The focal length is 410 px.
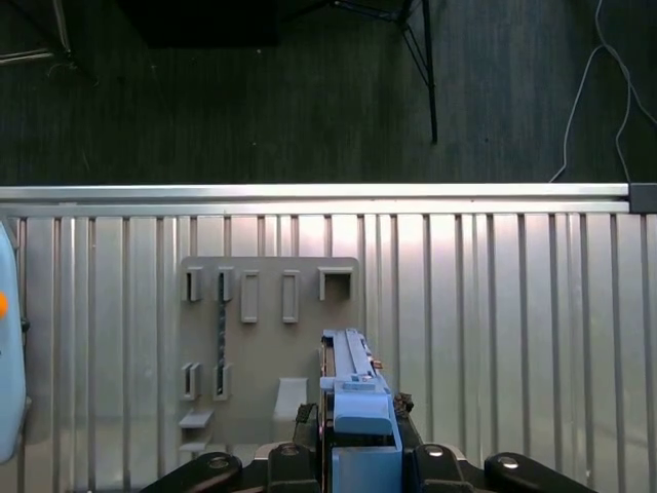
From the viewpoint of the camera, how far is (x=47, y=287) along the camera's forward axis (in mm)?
468

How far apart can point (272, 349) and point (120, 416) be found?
0.194m

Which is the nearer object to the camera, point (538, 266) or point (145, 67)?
point (538, 266)

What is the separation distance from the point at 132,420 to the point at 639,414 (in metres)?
0.615

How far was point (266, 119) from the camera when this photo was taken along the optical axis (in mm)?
1300

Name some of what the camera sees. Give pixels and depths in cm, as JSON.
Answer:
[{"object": "disk", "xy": [351, 385], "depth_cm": 14.3}, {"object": "grey fixture plate", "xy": [268, 340], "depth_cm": 47.0}]

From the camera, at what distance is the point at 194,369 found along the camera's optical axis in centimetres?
45.0

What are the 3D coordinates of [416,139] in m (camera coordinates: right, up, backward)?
(0.286, 0.366, -1.324)

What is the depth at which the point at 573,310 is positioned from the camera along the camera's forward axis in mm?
499

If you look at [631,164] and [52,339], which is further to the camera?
[631,164]

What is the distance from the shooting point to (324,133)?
130.7 centimetres

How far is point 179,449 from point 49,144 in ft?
3.995

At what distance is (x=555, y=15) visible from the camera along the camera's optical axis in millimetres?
1367

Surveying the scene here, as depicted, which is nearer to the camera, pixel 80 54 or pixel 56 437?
pixel 56 437

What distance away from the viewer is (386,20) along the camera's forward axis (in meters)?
1.239

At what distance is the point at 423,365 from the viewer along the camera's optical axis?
489 mm

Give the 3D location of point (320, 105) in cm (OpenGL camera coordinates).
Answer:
(-2.6, 47.1, -130.9)

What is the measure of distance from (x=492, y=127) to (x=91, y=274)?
1.273 m
